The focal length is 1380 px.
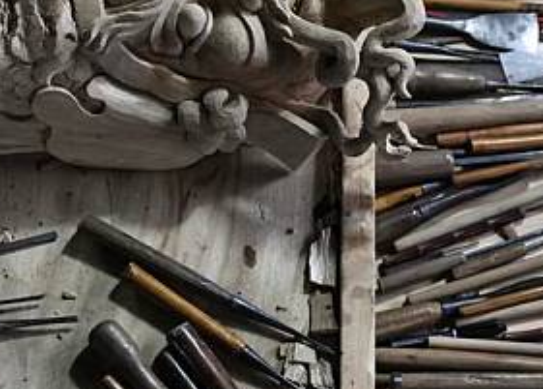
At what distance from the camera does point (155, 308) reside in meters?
2.33

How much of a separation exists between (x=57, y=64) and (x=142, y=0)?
0.17m

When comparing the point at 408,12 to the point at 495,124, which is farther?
the point at 495,124

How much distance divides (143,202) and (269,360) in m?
0.35

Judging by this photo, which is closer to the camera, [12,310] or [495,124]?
[12,310]

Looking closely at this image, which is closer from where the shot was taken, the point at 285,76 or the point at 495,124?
the point at 285,76

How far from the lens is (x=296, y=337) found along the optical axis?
2316 mm

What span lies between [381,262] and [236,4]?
0.63 m

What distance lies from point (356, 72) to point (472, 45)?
25.0 inches

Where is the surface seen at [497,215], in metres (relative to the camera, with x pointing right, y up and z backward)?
(0.43, -0.04, -2.67)

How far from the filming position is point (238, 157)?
2.43 metres

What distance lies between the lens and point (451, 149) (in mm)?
2667

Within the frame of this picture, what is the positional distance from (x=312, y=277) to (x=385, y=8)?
47cm

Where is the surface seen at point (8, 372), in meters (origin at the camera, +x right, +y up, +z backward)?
(-0.43, -0.29, -2.24)

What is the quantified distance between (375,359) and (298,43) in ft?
1.98

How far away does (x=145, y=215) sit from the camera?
7.82 ft

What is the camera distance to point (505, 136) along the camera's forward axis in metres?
2.68

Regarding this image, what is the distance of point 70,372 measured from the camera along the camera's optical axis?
2.26m

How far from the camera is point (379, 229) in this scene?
101 inches

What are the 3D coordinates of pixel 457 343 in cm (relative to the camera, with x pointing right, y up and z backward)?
(34, -27, -254)

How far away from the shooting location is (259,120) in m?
2.31
